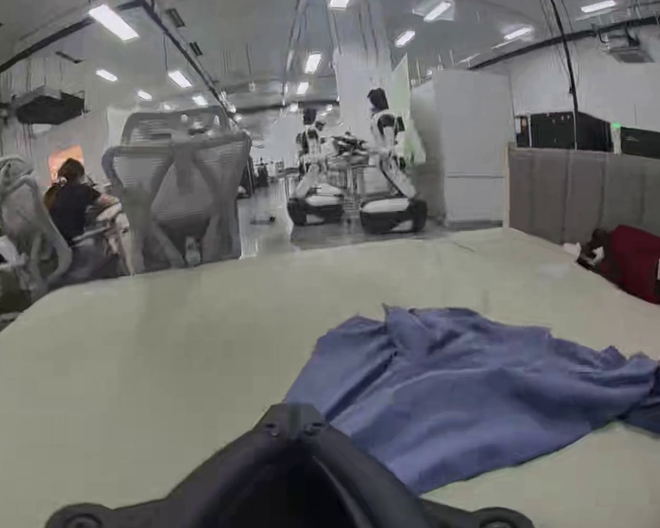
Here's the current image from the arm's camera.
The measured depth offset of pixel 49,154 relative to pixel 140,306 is 12 feet.
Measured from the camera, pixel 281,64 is 21 feet away.
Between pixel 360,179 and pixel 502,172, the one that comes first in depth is pixel 502,172.
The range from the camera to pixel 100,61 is 14 feet.
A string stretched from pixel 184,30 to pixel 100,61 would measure 7 feet.
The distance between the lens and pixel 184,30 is 16 feet.
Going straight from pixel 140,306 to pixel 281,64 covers 25 feet.
